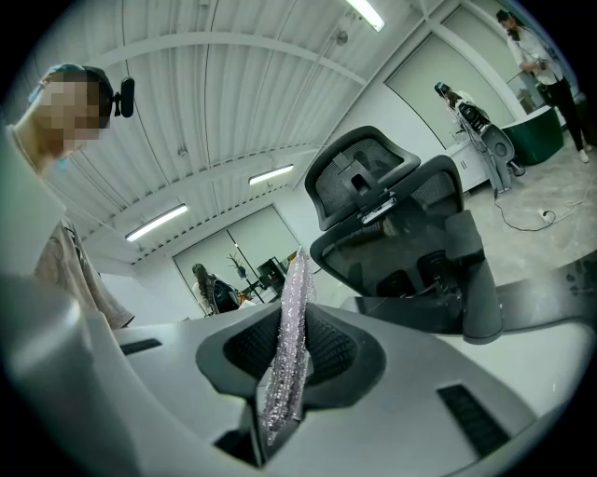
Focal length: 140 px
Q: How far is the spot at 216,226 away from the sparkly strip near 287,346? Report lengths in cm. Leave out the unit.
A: 432
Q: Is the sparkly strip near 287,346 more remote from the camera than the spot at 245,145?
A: Nope
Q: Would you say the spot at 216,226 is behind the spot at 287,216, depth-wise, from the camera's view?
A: Nope
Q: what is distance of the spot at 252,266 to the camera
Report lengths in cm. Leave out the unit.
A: 392
